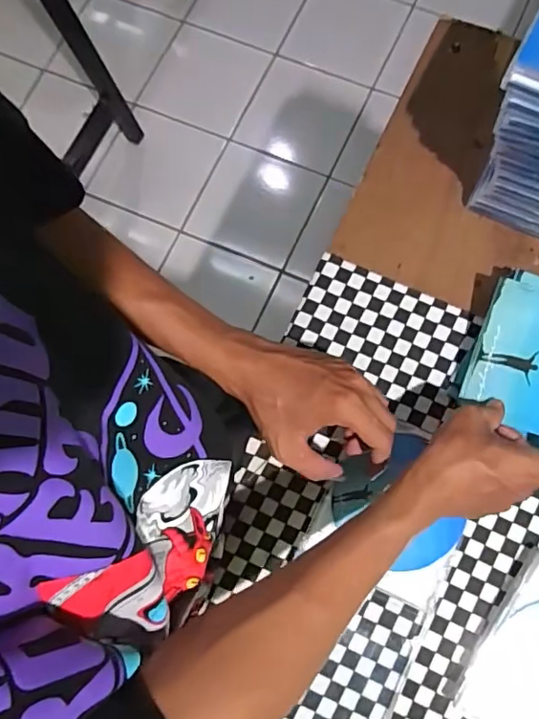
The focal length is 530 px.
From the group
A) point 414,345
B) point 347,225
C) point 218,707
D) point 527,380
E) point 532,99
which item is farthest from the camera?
point 347,225

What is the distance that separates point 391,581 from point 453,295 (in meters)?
0.264

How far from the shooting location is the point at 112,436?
282mm

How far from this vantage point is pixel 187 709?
0.838ft

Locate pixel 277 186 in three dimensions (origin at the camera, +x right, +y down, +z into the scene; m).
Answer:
(0.044, -0.526, 1.726)

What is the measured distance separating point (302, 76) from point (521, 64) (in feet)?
4.715

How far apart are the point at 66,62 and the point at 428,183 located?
5.513 feet

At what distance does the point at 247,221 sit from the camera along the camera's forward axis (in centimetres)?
181.4

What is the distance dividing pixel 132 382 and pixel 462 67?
0.490 meters

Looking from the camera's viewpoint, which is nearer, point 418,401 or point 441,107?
point 418,401

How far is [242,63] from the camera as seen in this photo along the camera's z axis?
177.6 cm

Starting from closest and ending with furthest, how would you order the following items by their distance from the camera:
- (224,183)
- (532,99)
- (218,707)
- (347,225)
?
(218,707)
(532,99)
(347,225)
(224,183)

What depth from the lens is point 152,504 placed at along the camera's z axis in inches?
12.38

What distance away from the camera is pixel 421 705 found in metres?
0.395

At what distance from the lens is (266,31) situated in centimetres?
187.0

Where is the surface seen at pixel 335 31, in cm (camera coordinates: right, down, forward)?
(22.7, -101.3, 175.0)

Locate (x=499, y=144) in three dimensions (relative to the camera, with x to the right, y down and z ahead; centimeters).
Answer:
(18.4, -16.7, 41.4)

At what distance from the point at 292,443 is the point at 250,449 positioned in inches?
3.88

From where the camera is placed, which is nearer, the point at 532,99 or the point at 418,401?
the point at 532,99

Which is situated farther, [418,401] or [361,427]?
[418,401]

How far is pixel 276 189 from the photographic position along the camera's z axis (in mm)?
1737

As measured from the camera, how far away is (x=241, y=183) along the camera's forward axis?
5.524ft

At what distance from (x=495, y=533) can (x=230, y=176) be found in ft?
4.783
